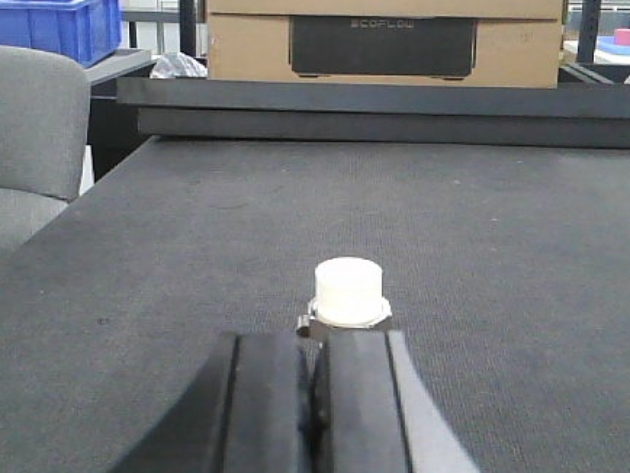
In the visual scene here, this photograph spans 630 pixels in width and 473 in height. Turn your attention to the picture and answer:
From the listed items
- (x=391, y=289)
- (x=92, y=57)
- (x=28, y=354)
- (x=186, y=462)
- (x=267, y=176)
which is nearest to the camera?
(x=186, y=462)

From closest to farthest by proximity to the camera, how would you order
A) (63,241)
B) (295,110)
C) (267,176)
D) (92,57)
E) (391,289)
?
(391,289)
(63,241)
(267,176)
(295,110)
(92,57)

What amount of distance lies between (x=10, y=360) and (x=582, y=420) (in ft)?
1.06

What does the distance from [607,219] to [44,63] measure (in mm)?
838

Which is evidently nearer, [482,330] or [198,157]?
[482,330]

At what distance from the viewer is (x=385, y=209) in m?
0.68

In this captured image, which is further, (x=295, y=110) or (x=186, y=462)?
(x=295, y=110)

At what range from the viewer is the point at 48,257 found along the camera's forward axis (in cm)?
57.7

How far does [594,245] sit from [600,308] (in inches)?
4.57

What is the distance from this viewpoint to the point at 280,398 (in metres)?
0.09

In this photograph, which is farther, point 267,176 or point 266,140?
point 266,140

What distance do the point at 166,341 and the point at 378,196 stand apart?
0.32 metres

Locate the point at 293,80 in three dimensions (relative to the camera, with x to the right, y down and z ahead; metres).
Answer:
(-0.027, -0.199, 0.901)

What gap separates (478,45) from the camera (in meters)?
0.89

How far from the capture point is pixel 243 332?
466 mm

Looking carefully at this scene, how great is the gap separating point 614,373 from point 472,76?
1.812 ft

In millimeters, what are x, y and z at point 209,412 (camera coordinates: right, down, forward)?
(-13, 21, 87)

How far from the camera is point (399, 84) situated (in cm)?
89.9

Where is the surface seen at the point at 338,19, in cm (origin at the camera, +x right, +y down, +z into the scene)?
(3.0, -27.3, 88.4)

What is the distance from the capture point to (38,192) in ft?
3.74

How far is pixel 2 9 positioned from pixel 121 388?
121.3cm

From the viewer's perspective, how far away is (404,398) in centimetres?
9.1

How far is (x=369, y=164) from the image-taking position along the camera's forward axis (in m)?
0.82
